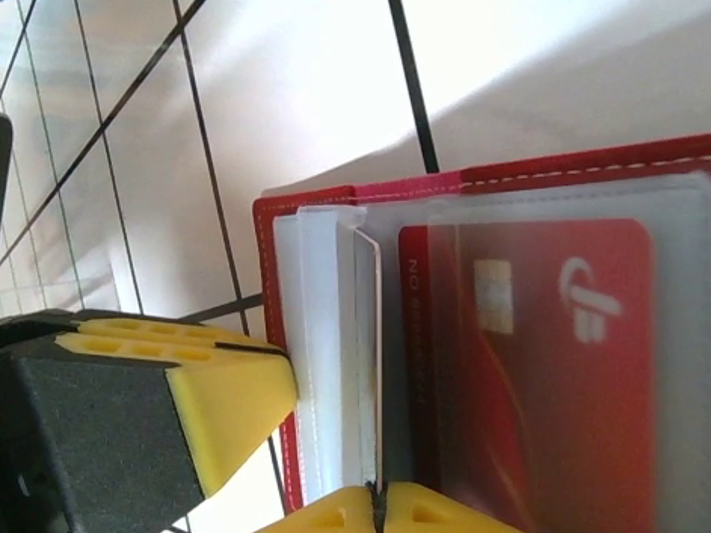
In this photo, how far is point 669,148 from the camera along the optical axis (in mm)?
89

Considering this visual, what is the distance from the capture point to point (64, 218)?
1.206ft

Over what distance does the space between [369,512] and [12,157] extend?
0.47m

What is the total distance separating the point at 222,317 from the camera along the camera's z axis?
0.721 feet

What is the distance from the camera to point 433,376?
0.12m

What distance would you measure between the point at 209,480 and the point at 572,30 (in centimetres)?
12.6

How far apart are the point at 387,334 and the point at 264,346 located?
0.06 metres

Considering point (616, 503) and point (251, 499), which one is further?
point (251, 499)

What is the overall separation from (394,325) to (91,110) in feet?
0.77

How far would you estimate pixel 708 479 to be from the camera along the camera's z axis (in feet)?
0.26

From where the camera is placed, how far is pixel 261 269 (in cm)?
18.1

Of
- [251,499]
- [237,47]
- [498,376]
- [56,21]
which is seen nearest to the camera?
[498,376]

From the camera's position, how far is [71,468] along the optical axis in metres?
0.14

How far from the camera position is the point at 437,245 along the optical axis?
4.66 inches

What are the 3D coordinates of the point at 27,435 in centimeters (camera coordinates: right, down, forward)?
(-7.7, 4.0, 13.9)

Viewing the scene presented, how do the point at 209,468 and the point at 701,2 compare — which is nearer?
the point at 701,2

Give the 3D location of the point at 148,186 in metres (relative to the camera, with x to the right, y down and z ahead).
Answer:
(-0.088, -0.034, 0.257)

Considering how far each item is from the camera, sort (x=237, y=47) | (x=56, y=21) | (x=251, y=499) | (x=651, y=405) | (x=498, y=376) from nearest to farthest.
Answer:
1. (x=651, y=405)
2. (x=498, y=376)
3. (x=237, y=47)
4. (x=251, y=499)
5. (x=56, y=21)

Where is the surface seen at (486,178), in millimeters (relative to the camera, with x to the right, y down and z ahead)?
(25, -16, 113)

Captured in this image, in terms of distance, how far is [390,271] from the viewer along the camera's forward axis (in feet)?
0.42

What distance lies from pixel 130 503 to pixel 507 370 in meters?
0.10

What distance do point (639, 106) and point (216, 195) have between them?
0.15 m

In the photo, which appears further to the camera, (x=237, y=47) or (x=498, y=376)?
(x=237, y=47)
